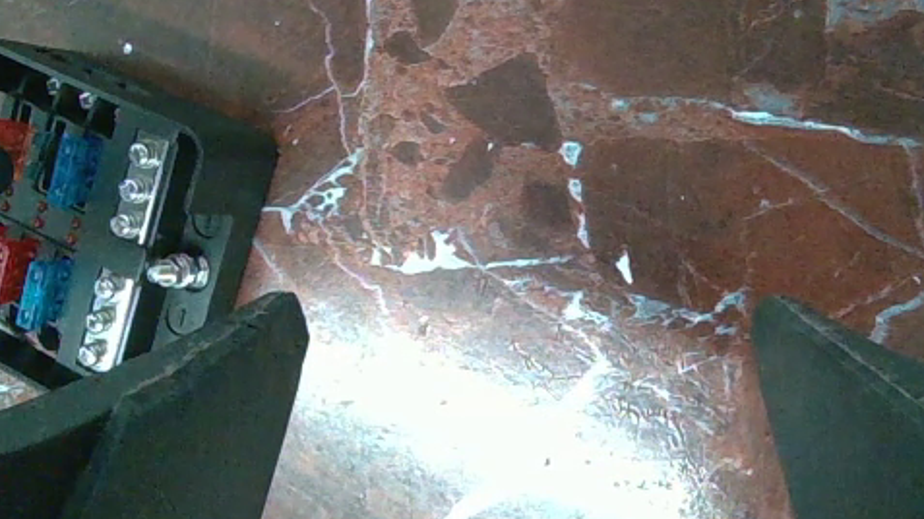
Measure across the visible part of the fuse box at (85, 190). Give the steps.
Real size ≈ 8.8 cm
Endpoints: (31, 380), (120, 73)
Size in pixels = sqrt((120 - 31)^2 + (380 - 73)^2) = 320 px
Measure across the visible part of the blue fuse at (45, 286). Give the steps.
Real size ≈ 2.0 cm
Endpoints: (36, 330), (51, 260)
Size in pixels = sqrt((51 - 36)^2 + (330 - 260)^2) = 72 px
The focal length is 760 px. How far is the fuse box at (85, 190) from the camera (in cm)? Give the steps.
Depth = focal length * real size / size in pixels = 760 * 8.8 / 320 = 20.9 cm
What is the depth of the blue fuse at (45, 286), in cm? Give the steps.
Depth = focal length * real size / size in pixels = 760 * 2.0 / 72 = 21.1 cm
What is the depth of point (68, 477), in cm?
7.3
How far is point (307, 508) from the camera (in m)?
0.224
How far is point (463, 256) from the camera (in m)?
0.204
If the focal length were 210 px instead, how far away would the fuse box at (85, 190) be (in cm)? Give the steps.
Depth = focal length * real size / size in pixels = 210 * 8.8 / 320 = 5.8 cm
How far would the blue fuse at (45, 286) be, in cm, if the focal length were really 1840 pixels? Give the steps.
Depth = focal length * real size / size in pixels = 1840 * 2.0 / 72 = 51.1 cm
